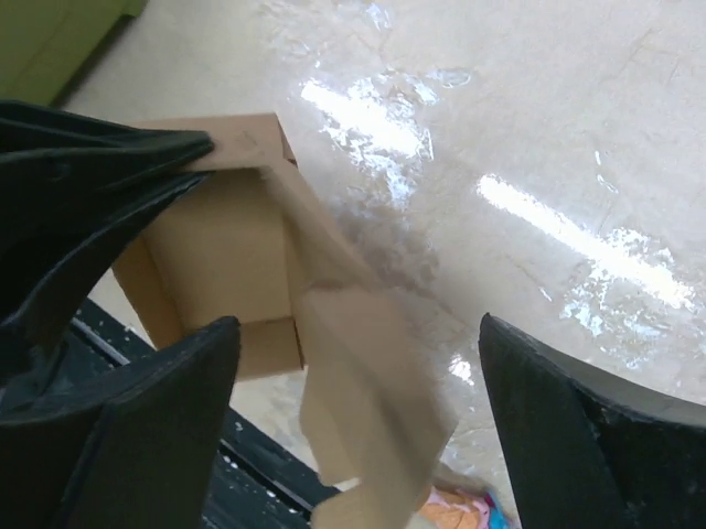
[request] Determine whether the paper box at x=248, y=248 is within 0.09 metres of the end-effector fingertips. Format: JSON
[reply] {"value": false}
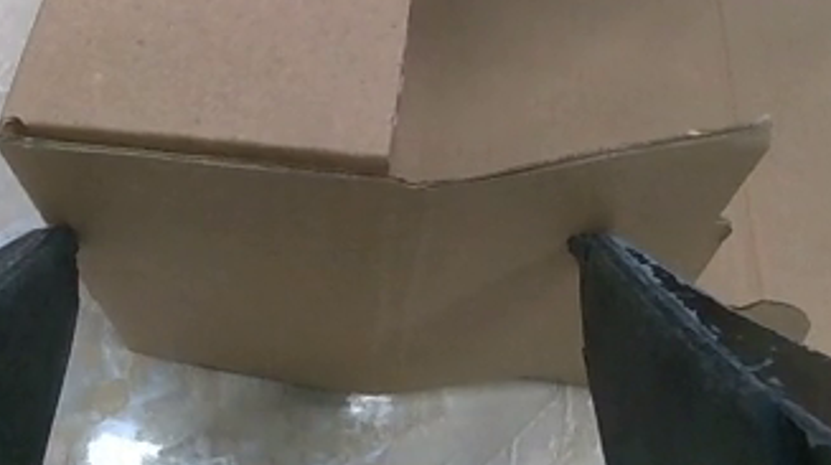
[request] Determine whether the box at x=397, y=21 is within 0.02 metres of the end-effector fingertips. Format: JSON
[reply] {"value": false}
